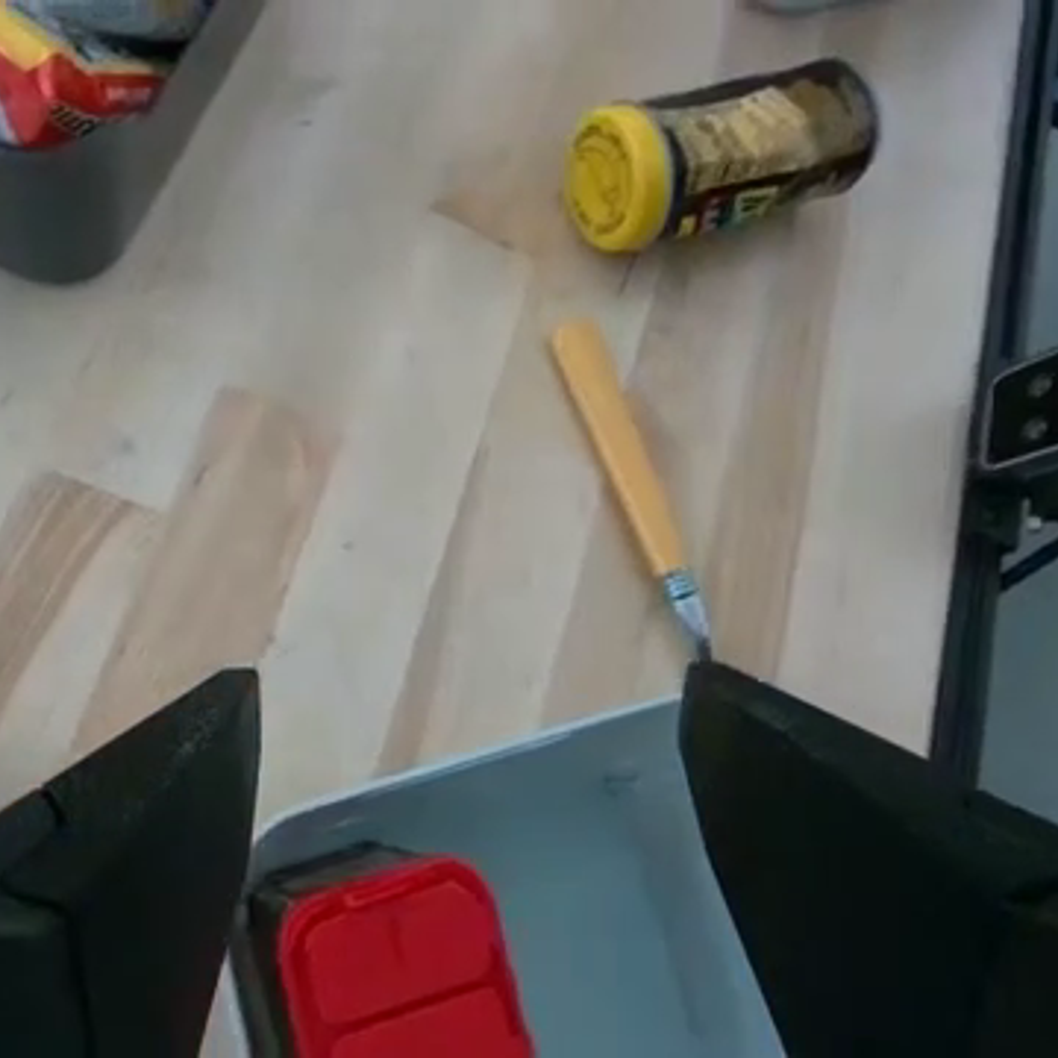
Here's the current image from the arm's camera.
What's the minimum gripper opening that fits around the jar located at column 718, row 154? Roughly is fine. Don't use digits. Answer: forty-eight millimetres
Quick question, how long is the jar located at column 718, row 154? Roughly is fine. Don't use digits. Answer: one hundred sixteen millimetres
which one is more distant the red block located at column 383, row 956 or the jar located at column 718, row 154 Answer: the jar
